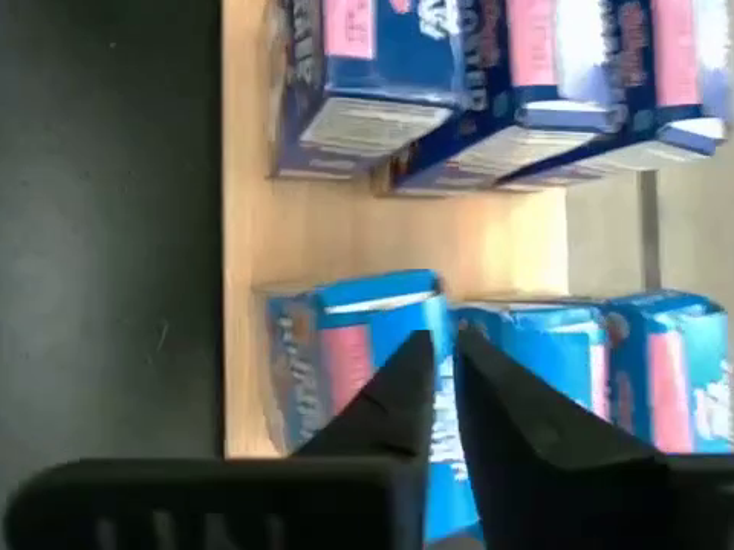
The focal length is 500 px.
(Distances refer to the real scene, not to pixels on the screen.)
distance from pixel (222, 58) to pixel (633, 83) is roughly 180 mm
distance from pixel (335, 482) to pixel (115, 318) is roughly 254 mm
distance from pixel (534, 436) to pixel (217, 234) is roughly 239 mm
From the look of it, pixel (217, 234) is 275 mm from the camera.
